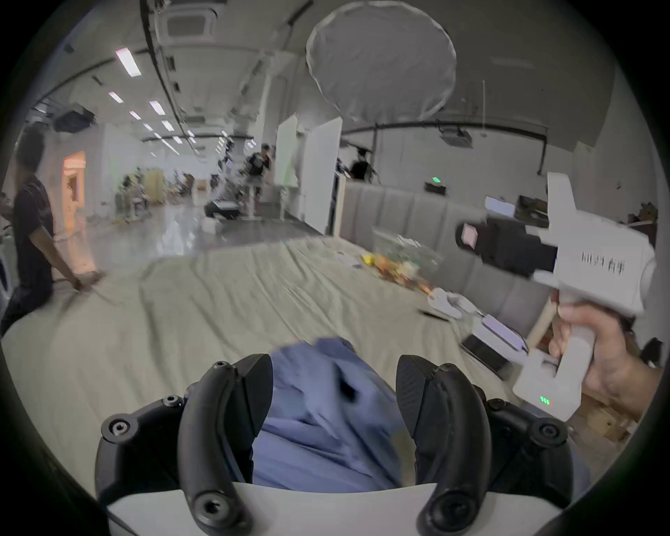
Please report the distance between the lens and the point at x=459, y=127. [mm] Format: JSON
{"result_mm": 4003}
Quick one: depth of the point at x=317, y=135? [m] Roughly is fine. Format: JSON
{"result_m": 2.84}
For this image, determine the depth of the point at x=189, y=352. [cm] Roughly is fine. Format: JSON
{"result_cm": 30}
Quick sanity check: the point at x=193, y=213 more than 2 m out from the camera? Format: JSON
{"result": true}
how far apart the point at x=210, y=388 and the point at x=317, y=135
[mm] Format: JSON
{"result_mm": 3606}
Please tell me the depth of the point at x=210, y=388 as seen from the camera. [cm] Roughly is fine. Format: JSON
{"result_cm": 6}
